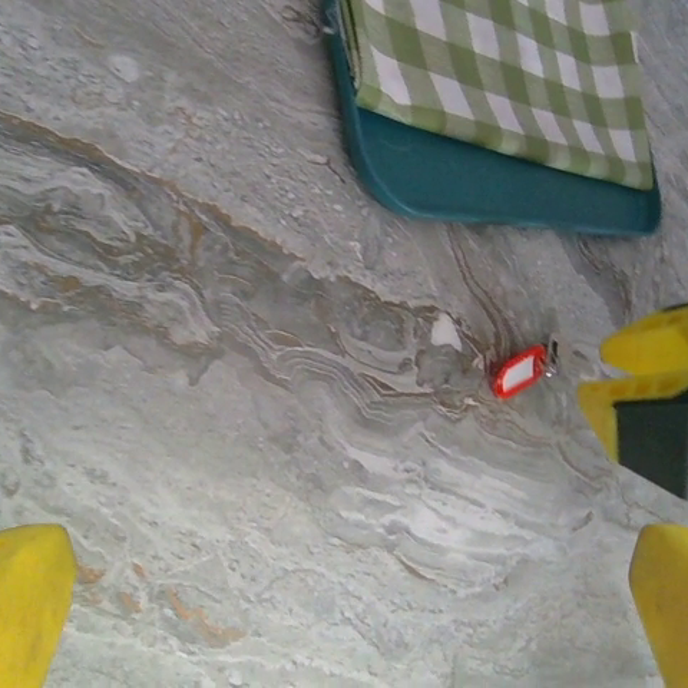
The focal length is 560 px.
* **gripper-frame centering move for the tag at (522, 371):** right: 9.3 centimetres / down: 7.3 centimetres
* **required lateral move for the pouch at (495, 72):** right
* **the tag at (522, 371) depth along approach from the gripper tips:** 20.2 centimetres
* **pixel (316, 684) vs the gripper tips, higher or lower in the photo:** lower
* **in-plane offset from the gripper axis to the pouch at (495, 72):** right: 8.5 centimetres / up: 7.5 centimetres
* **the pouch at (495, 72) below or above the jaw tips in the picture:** above
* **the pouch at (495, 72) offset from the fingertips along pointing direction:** 30.2 centimetres
